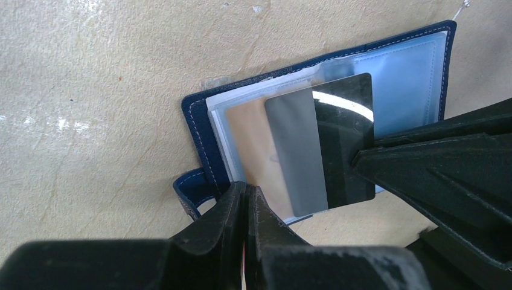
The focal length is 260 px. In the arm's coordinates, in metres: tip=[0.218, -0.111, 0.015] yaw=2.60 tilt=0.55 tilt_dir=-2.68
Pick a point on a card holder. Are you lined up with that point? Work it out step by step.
Card holder: pixel (203, 183)
Going straight down, the gripper lands at: (242, 182)
Error right in the image ≈ -0.022 m
Error up in the image ≈ 0.004 m
Image right, in the arm's axes = (cos(yaw), sin(yaw)) = (cos(2.60), sin(2.60)) = (-0.857, 0.516)
Image up, in the arm's axes = (-sin(yaw), cos(yaw)) = (-0.516, -0.857)
Move = error right × image right + error up × image up = -0.022 × (-0.857, 0.516) + 0.004 × (-0.516, -0.857) = (0.017, -0.015) m
Goal = tip + move = (0.218, -0.111) + (0.017, -0.015) = (0.235, -0.126) m
Distance to move = √(0.017² + (-0.015)²) = 0.023 m
Lined up (within 0.02 m)? 0.023 ≥ 0.02, so no
